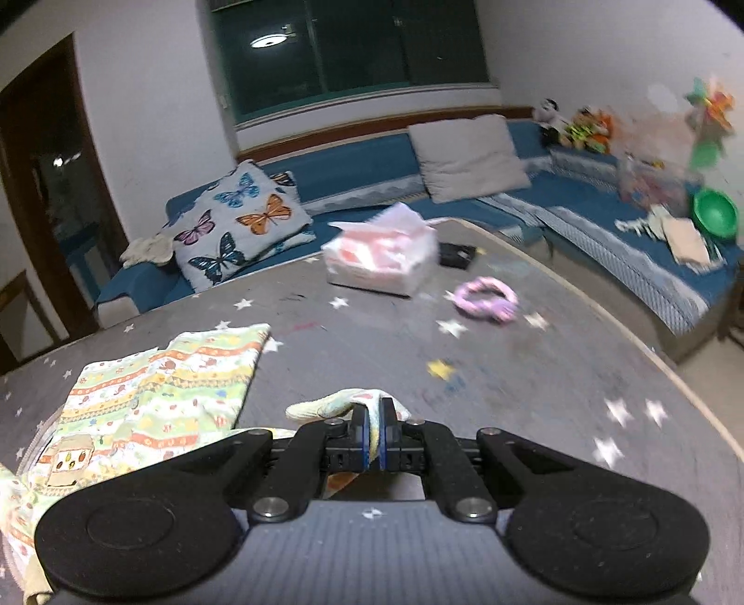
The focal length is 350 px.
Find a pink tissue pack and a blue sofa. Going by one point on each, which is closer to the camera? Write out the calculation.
Pink tissue pack: at (381, 256), depth ≈ 38.6 cm
Blue sofa: at (372, 172), depth ≈ 171.0 cm
Comparison: 38.6 < 171.0
Closer: pink tissue pack
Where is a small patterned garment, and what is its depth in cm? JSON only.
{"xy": [154, 391], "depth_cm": 33.1}
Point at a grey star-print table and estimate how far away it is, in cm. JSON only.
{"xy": [535, 373], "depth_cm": 26.6}
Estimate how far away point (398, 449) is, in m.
0.092
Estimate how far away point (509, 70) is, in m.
1.952
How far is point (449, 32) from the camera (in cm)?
197.6
